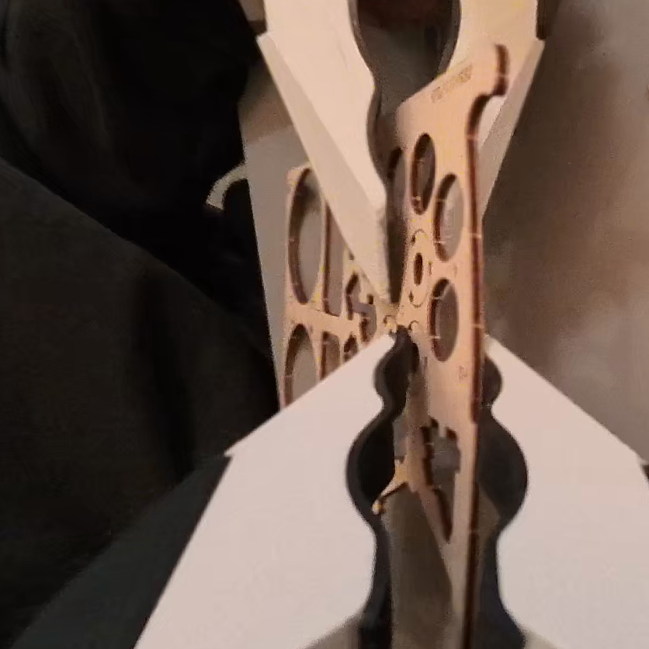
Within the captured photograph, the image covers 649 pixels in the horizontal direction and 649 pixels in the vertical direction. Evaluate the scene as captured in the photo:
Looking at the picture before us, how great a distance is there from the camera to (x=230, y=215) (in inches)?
17.98

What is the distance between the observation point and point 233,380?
1.035 ft

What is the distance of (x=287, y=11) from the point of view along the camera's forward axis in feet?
0.48

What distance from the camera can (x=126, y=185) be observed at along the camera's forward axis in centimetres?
34.6

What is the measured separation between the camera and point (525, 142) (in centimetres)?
21.9

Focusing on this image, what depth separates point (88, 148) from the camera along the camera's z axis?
1.113ft

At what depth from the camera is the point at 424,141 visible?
0.15 m
